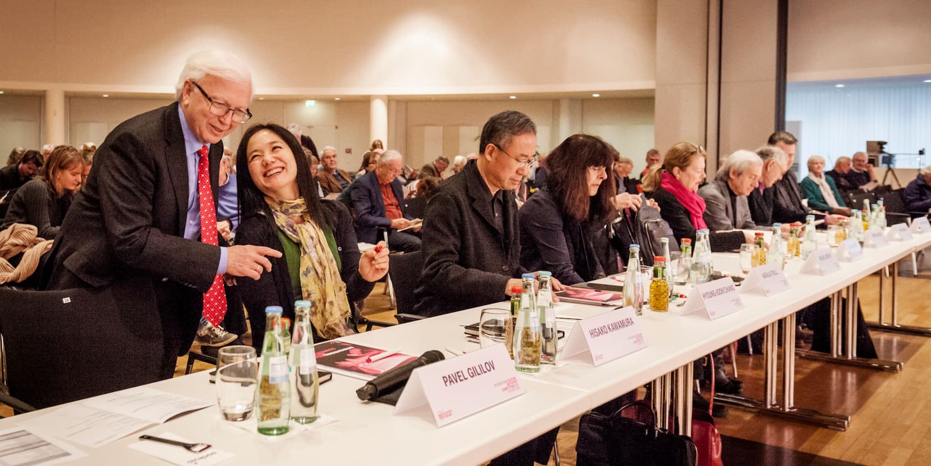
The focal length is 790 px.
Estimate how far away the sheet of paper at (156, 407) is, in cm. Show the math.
Endpoints: (87, 400), (211, 404)
Physical size ≈ 24.5 cm
Apparent size = √((211 − 87)² + (404 − 400)²) = 124 px
Distance from the camera = focal length × physical size ÷ apparent size = 790 × 24.5 ÷ 124 = 156.1 cm
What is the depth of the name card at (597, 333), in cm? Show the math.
Endpoints: (559, 357), (641, 330)
Physical size ≈ 21.9 cm
Apparent size = √((641 − 559)² + (357 − 330)²) = 86 px
Distance from the camera = focal length × physical size ÷ apparent size = 790 × 21.9 ÷ 86 = 201.2 cm
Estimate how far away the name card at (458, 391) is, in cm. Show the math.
Endpoints: (393, 413), (515, 368)
Physical size ≈ 25.6 cm
Apparent size = √((515 − 393)² + (413 − 368)²) = 130 px
Distance from the camera = focal length × physical size ÷ apparent size = 790 × 25.6 ÷ 130 = 155.6 cm
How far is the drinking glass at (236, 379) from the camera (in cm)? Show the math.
Endpoints: (238, 345), (234, 421)
Physical size ≈ 14.0 cm
Apparent size = √((238 − 234)² + (421 − 345)²) = 76 px
Distance from the camera = focal length × physical size ÷ apparent size = 790 × 14.0 ÷ 76 = 145.5 cm
